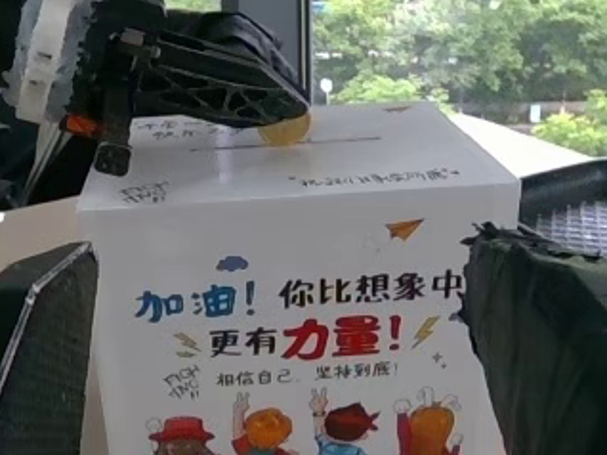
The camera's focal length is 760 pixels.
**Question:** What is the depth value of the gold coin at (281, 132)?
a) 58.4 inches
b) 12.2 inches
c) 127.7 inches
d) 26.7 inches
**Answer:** b

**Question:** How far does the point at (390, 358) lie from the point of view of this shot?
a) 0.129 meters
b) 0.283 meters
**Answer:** b

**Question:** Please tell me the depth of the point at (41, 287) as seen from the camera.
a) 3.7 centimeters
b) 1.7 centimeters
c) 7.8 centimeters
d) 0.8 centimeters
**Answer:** c

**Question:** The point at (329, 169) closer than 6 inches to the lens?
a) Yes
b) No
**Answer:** b

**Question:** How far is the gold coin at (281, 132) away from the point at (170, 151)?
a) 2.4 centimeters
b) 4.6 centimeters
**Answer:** b

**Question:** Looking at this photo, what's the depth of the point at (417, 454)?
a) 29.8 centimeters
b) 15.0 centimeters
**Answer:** a

